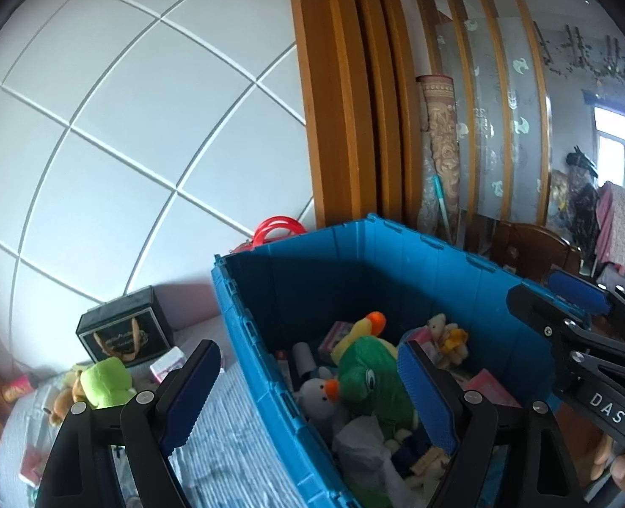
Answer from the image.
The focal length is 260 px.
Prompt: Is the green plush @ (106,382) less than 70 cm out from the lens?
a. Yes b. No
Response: a. Yes

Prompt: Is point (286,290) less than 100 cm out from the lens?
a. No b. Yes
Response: b. Yes

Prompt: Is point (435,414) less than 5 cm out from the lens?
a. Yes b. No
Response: b. No

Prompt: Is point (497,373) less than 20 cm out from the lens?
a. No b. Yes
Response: a. No

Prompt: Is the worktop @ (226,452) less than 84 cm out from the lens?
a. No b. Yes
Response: b. Yes

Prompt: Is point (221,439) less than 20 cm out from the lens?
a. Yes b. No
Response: b. No

